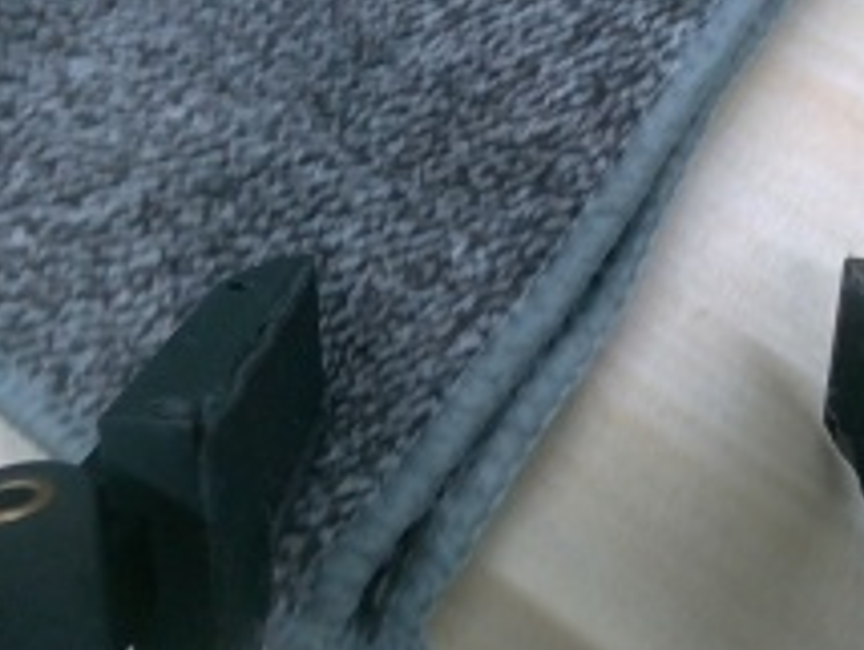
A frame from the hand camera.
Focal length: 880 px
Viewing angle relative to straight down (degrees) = 18
